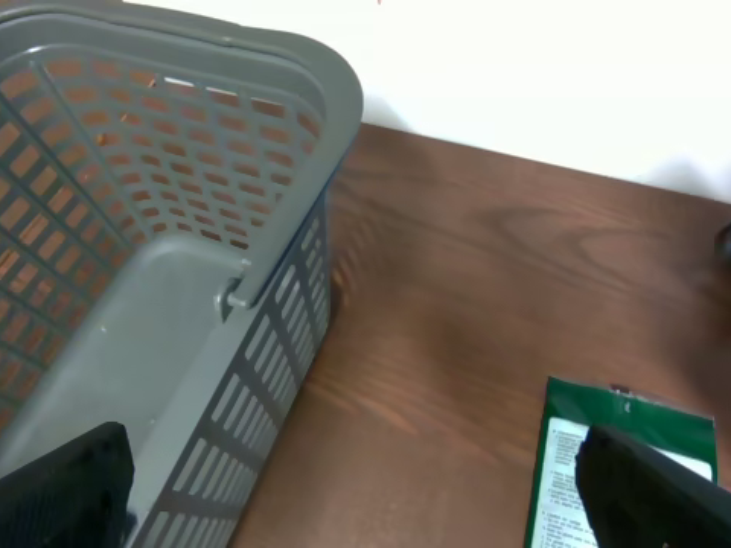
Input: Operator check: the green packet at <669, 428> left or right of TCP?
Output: Right.
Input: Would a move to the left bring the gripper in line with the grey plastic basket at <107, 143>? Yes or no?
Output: Yes.
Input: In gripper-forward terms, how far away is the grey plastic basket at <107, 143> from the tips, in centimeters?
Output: Around 36.5cm.
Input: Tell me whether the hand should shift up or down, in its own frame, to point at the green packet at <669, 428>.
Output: Down.
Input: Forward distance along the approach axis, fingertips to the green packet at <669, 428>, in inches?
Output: Around 10.1in.
